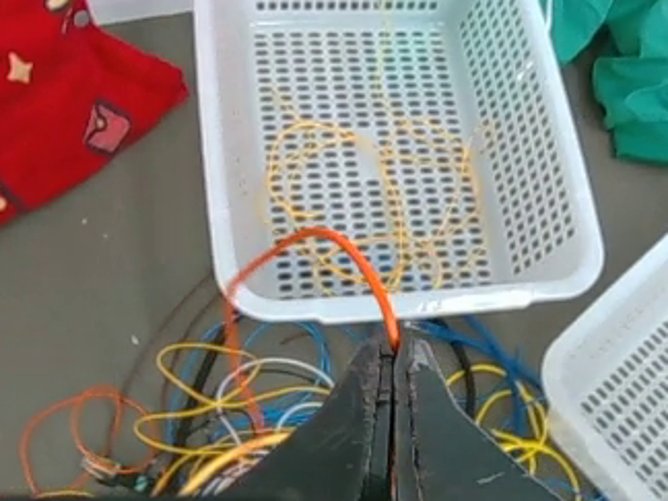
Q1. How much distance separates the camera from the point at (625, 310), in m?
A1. Somewhere near 0.580 meters.

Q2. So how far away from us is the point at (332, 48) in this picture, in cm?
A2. The camera is 72.0 centimeters from the point at (332, 48).

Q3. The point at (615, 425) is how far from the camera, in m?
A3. It's about 0.613 meters away.

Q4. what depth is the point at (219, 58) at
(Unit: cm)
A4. About 60.2 centimeters from the camera.

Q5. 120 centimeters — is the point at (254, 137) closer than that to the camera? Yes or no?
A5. yes

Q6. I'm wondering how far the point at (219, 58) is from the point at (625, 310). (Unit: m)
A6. 0.352 meters

